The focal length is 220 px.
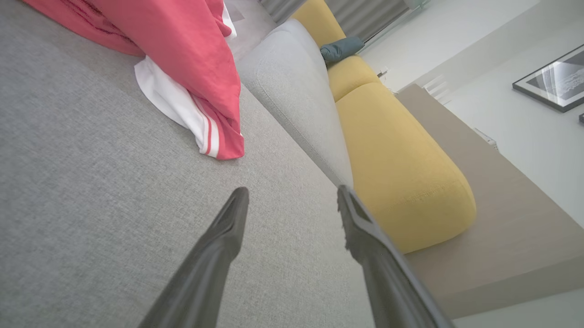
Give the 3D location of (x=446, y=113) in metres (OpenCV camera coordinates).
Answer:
(0.935, -0.365, 1.320)

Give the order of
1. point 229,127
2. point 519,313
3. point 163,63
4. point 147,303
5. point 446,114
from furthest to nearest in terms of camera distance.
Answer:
point 446,114 > point 519,313 > point 229,127 > point 163,63 > point 147,303

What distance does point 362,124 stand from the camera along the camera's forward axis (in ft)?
3.952

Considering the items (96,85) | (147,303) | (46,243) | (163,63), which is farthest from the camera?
(163,63)

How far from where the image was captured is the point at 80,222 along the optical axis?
0.128m

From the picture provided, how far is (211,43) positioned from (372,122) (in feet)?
3.489

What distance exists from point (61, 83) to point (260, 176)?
0.196 metres

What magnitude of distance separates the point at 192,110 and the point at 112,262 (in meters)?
0.143

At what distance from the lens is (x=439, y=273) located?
0.807m

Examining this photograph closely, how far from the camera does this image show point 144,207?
0.523 feet

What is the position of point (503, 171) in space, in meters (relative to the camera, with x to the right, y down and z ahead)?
(0.874, -0.007, 0.888)

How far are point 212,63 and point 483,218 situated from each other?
1.054 meters

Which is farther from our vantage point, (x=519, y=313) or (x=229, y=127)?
(x=519, y=313)

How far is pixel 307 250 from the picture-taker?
28.6 centimetres

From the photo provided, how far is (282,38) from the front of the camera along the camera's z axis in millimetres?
1132

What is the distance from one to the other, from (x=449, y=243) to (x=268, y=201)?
2.944 ft

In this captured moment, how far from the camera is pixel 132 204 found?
0.155 metres

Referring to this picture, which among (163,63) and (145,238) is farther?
(163,63)

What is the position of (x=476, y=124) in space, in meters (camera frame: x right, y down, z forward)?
(1.239, -0.330, 1.457)

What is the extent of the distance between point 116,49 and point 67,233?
7.05 inches

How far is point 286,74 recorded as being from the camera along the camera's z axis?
2.424ft

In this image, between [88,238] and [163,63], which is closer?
[88,238]

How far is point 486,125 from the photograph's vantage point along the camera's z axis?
1.391m
